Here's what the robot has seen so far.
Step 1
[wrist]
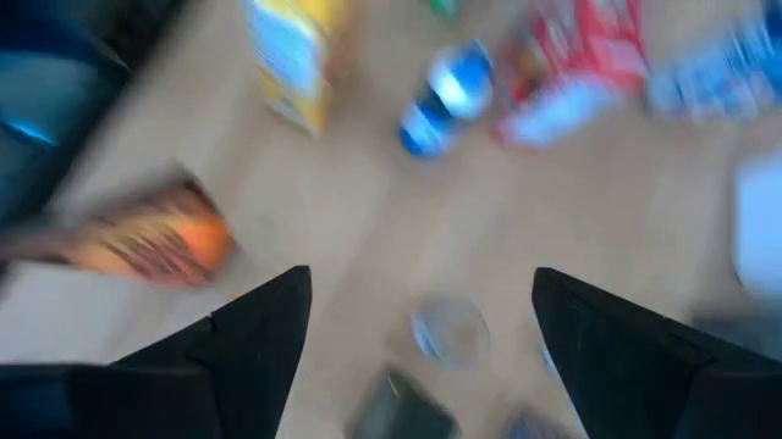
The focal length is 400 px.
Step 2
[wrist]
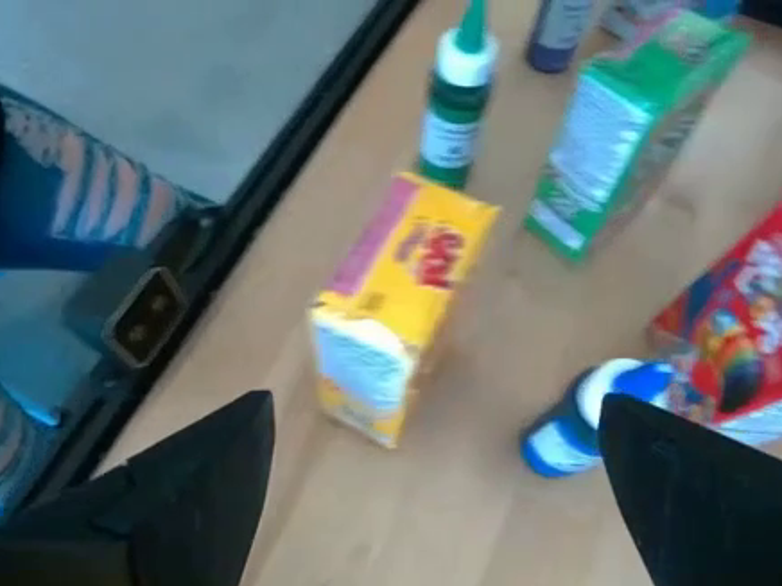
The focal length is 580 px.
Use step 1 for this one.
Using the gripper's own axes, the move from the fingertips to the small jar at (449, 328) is 2.5 centimetres right, 8.9 centimetres down and 10.2 centimetres forward.
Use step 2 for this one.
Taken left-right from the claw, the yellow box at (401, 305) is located 0.7 centimetres left.
